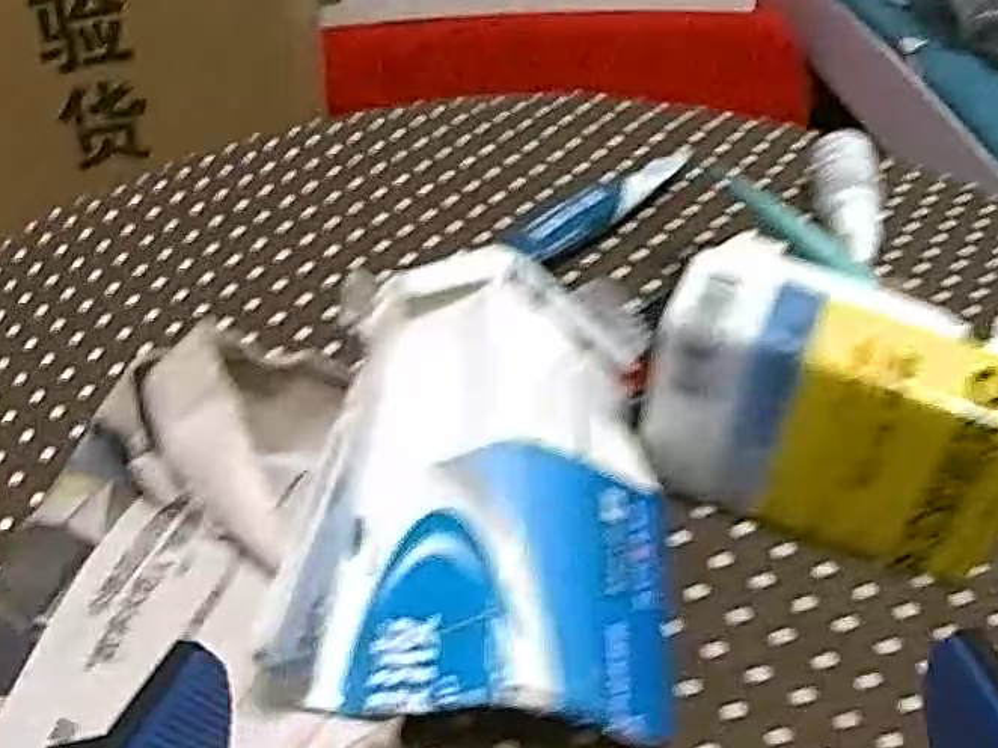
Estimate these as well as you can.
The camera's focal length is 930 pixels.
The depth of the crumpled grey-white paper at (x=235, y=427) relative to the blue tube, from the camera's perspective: closer.
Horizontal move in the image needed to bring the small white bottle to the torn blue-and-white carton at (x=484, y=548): left.
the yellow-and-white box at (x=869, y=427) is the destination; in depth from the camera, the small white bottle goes closer
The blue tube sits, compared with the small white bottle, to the left in the photo.
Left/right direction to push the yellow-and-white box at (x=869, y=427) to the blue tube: left.
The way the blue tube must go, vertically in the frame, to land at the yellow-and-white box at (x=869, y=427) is down.
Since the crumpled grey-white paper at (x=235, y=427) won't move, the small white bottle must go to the left in the image to meet it.
